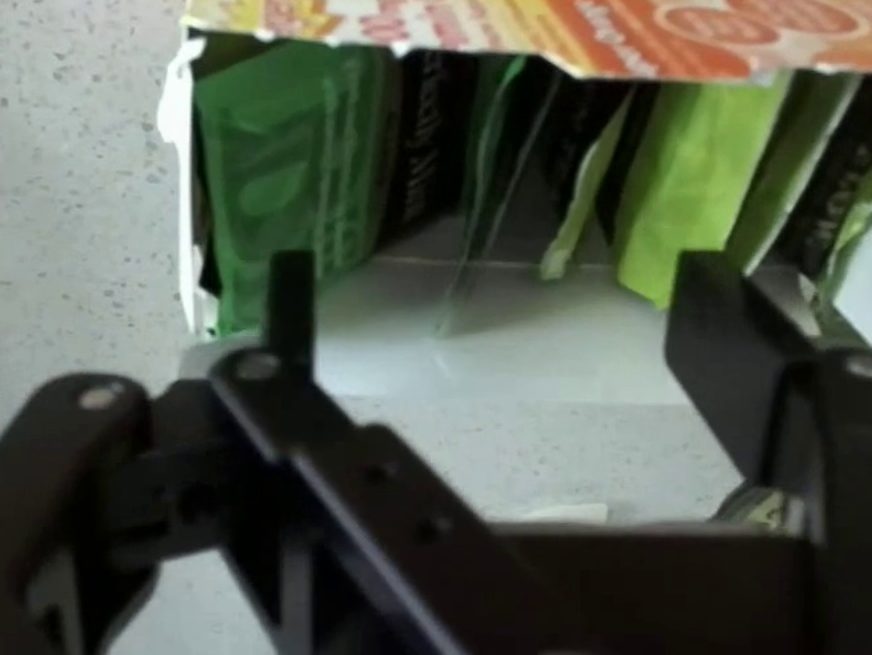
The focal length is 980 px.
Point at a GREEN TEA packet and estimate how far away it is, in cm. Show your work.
Pixel: (714, 118)
Edges: (633, 156), (743, 197)
Span in the image = √((743 - 633)² + (197 - 156)²) = 117 px
Actual span ≈ 2.2 cm
Depth = focal length × actual span / span in the image = 980 × 2.2 / 117 = 18.4 cm
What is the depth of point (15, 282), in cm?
35.1
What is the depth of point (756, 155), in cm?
17.3
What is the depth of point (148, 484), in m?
0.11
